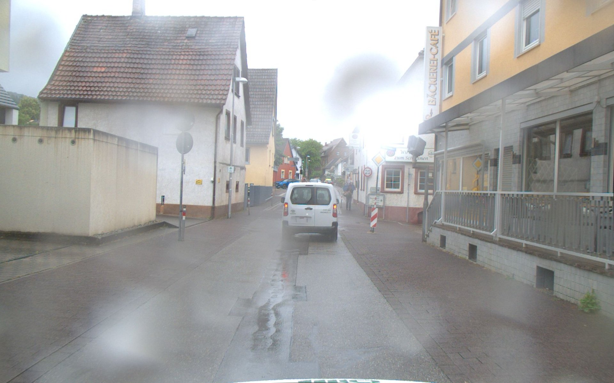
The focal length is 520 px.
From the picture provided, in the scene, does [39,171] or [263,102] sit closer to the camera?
[39,171]

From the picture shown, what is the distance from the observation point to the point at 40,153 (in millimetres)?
11776

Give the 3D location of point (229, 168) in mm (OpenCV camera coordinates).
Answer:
(-3931, -890, 24477)

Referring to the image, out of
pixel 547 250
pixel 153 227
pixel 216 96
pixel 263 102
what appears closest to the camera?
pixel 547 250

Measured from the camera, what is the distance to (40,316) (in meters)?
5.76

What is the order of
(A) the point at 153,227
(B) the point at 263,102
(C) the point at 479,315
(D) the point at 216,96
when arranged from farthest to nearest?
(B) the point at 263,102 > (D) the point at 216,96 > (A) the point at 153,227 > (C) the point at 479,315

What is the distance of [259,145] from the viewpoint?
3970 centimetres

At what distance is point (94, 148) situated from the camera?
1216 cm

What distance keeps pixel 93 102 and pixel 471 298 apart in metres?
21.2

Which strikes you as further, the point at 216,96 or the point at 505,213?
the point at 216,96

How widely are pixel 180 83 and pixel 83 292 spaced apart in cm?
1868

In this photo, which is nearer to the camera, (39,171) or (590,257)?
(590,257)

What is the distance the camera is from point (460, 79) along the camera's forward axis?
57.2ft

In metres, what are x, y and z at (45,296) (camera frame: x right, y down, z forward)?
(-3.47, 1.34, 6.71)

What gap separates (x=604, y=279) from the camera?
21.5 feet

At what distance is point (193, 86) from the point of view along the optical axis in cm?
2446

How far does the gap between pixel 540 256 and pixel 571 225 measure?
2.93 ft

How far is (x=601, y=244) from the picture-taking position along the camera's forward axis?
6.86 m

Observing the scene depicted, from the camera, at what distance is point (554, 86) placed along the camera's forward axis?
9.80m

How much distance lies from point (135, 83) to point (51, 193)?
1376cm

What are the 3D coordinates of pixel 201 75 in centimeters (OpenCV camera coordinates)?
(-532, -518, 2484)

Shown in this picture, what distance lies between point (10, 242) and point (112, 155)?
10.0 feet

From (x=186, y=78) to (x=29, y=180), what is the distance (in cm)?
1363
